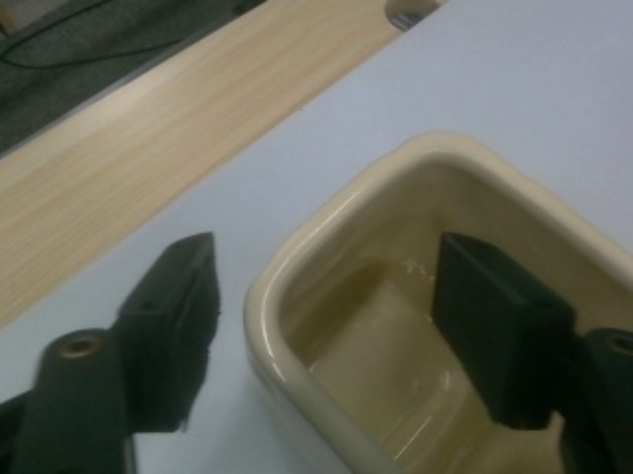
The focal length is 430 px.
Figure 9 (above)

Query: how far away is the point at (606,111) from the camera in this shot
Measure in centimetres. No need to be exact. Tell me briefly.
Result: 28 cm, roughly.
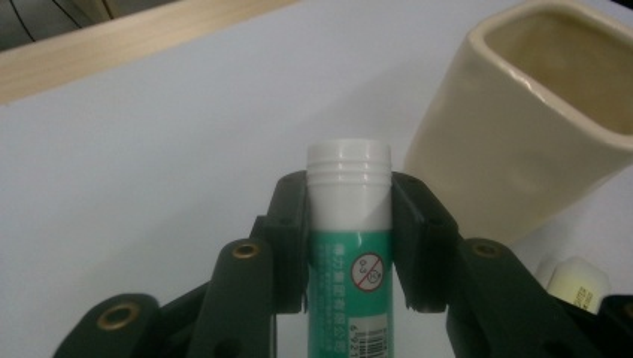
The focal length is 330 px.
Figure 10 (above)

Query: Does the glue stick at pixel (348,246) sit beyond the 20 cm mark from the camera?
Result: no
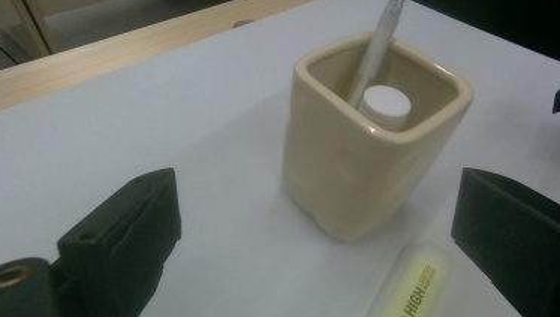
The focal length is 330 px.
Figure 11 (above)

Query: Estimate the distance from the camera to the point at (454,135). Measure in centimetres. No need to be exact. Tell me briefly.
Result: 31 cm from the camera.
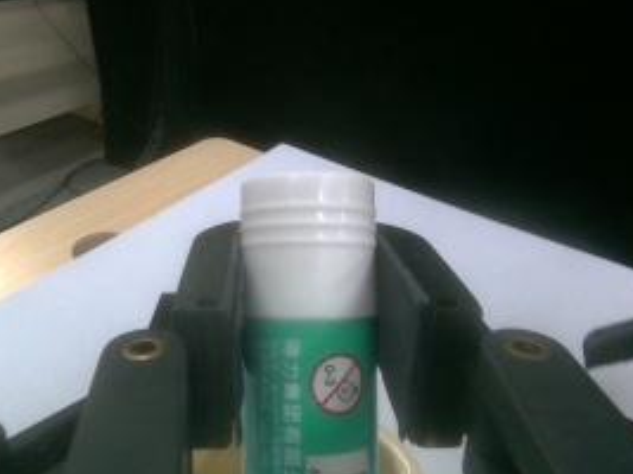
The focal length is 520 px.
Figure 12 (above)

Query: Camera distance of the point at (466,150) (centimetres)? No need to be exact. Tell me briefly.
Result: 93 cm, roughly.
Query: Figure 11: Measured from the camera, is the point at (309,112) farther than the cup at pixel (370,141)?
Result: yes
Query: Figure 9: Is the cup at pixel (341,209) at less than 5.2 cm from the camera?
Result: no
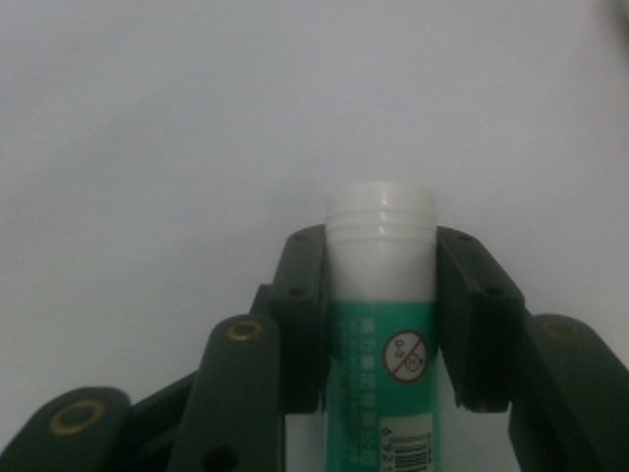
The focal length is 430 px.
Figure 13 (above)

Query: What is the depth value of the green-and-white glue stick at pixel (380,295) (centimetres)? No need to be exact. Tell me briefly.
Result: 8 cm from the camera.
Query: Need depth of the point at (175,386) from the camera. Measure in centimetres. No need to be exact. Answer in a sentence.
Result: It's roughly 7 cm from the lens.
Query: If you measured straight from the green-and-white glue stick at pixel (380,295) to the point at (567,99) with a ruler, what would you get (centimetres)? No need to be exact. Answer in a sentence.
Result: I get 10 cm.
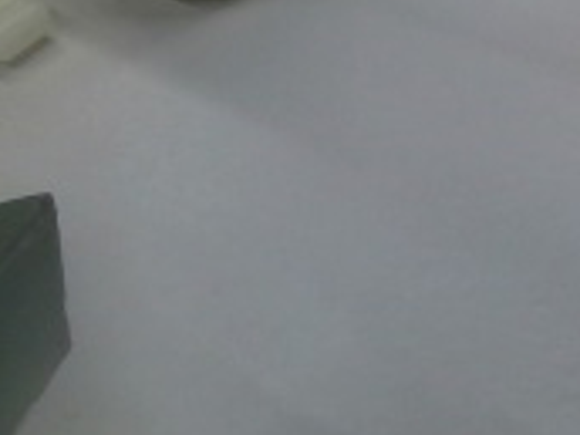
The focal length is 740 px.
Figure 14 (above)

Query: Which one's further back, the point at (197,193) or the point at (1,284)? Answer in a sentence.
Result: That would be the point at (197,193).
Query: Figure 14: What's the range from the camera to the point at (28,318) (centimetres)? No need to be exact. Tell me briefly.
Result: Roughly 8 cm.
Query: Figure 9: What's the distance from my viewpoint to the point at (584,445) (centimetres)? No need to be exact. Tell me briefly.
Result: Roughly 7 cm.
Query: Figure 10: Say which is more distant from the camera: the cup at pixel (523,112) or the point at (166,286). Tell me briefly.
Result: the point at (166,286)
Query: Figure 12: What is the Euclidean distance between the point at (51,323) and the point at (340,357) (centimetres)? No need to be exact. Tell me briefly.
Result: Around 30 cm, point to point.
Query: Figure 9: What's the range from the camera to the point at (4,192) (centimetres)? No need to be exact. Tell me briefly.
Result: Around 23 cm.
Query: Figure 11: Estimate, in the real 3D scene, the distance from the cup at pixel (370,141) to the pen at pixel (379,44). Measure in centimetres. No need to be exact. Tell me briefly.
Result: Best guess: 8 cm.
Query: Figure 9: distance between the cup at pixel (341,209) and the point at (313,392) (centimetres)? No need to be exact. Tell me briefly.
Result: ~4 cm
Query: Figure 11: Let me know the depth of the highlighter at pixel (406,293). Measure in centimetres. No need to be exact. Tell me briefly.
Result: Roughly 19 cm.
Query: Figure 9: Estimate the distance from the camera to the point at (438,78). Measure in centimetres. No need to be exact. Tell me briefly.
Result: Close to 28 cm.
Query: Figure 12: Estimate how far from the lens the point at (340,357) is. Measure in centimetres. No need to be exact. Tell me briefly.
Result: Approximately 9 cm.
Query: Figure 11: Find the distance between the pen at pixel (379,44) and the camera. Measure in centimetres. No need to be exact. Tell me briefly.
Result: 20 cm or so.
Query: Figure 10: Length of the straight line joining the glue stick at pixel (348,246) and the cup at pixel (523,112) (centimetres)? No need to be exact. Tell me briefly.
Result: ~10 cm
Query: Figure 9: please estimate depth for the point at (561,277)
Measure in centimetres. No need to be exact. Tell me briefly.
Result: 12 cm, roughly.
